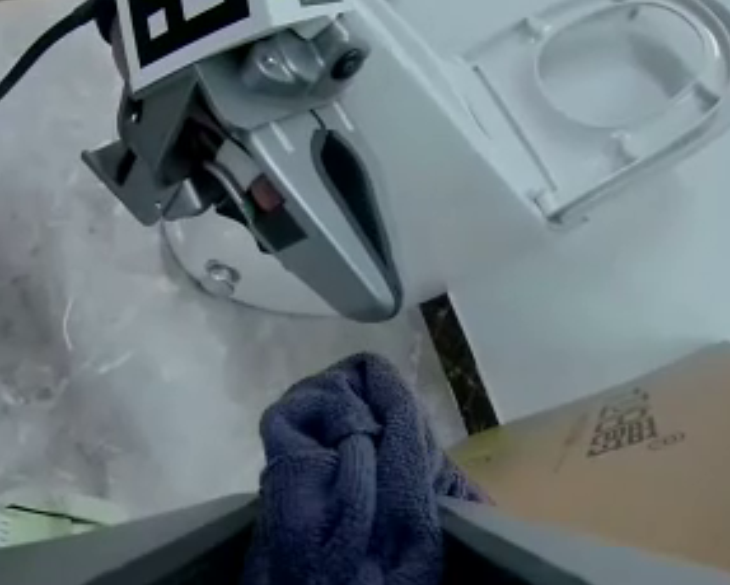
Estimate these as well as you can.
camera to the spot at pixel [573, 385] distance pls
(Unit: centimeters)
82.4 cm

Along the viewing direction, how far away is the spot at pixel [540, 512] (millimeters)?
270 mm

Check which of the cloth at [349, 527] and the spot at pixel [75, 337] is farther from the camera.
the spot at pixel [75, 337]

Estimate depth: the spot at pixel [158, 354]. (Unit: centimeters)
45.4 cm

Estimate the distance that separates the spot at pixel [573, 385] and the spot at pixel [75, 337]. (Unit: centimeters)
95.3 cm

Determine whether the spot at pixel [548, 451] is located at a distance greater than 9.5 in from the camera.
yes

